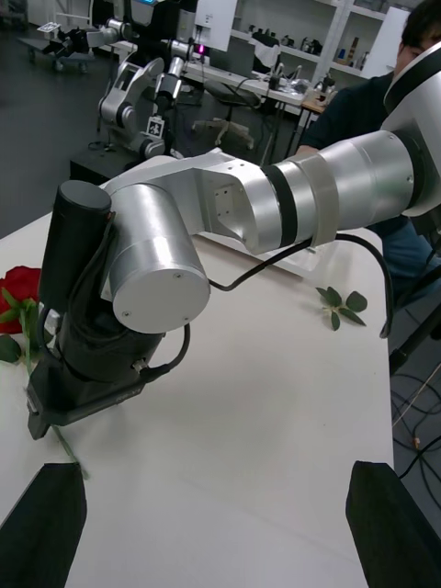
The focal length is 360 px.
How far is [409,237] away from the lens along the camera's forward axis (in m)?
1.400

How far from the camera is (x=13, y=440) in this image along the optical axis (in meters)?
0.398

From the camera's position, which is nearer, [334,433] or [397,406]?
[334,433]

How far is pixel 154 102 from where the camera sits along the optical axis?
192.3cm

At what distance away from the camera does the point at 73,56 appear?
14.880 ft

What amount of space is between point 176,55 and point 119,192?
6.763ft

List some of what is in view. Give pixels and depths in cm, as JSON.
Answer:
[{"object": "red rose", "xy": [16, 296], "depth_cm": 48.2}]

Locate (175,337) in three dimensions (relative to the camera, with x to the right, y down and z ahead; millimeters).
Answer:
(-67, 69, 570)

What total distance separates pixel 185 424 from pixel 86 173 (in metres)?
2.137

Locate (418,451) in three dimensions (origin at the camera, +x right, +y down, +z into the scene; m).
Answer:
(0.816, 0.643, 1.455)

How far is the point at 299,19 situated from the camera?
4.607 meters

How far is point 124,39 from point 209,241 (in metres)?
1.899

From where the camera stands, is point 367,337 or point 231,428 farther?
point 367,337

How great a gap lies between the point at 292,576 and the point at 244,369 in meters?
0.258

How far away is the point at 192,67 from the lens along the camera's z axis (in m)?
2.620

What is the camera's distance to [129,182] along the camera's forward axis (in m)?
0.279

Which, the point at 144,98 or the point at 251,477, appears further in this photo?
the point at 144,98

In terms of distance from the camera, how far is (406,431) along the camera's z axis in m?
1.527
